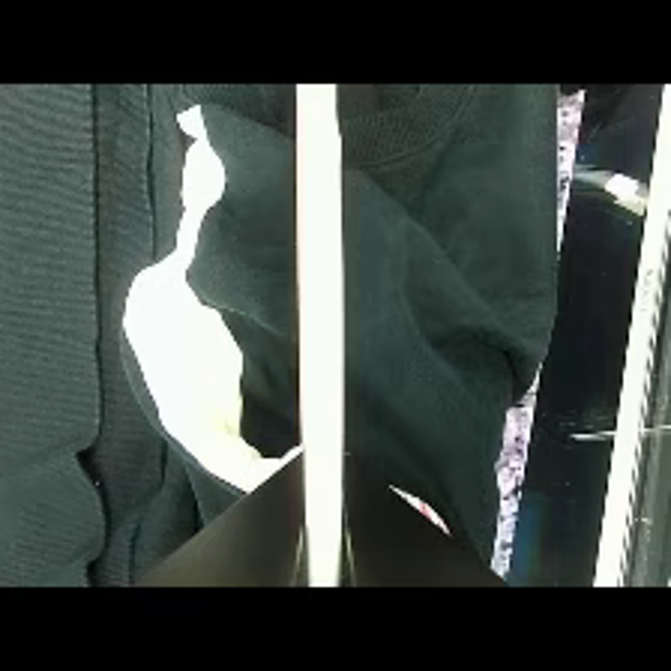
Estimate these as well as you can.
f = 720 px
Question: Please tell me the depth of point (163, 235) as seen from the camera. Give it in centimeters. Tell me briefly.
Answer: Point (163, 235) is at a depth of 28.5 centimeters.

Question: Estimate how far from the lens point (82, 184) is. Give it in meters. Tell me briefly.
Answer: The range from the camera to point (82, 184) is 0.289 meters.

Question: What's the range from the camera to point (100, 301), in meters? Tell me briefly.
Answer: Relative to the camera, point (100, 301) sits at a depth of 0.283 meters.

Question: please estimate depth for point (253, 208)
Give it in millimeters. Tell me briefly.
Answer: The range from the camera to point (253, 208) is 237 millimeters.

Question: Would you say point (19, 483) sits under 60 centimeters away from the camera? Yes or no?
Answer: yes

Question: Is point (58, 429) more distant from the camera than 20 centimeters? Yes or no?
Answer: yes

